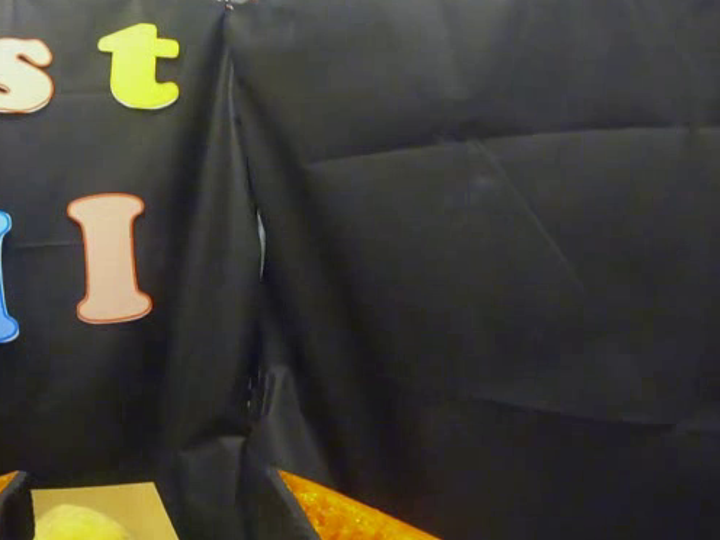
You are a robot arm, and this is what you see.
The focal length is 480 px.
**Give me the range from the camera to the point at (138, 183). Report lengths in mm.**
901mm

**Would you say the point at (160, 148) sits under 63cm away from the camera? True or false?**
False

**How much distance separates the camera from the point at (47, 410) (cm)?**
73cm

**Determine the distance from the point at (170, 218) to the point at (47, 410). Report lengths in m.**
0.55m

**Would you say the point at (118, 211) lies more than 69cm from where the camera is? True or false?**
True

